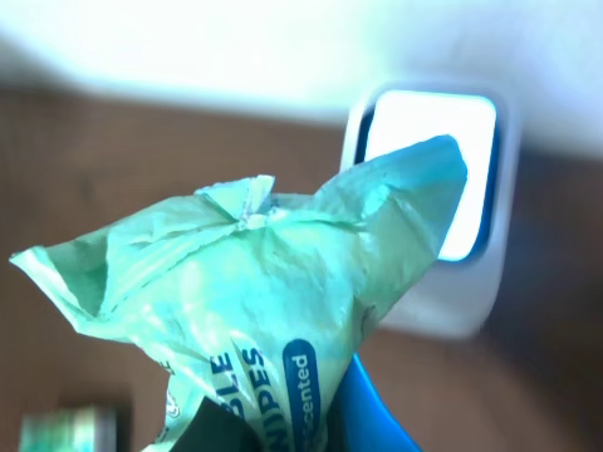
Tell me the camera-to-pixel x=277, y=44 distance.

approximately 0.283 m

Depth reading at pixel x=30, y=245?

approximately 0.322 m

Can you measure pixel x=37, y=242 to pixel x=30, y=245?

approximately 0.006 m

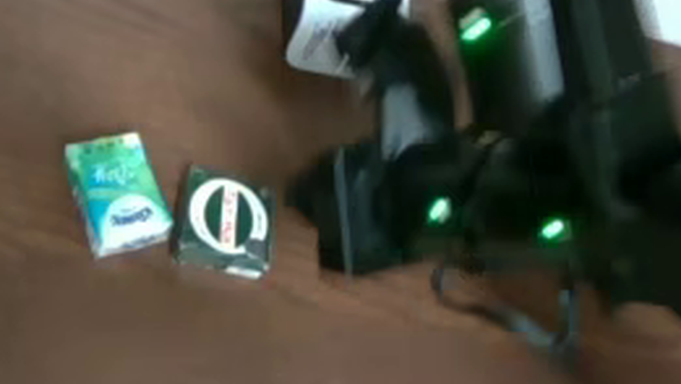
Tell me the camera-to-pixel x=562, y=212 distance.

approximately 0.349 m

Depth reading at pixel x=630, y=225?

approximately 0.317 m

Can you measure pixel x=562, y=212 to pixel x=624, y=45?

approximately 0.067 m

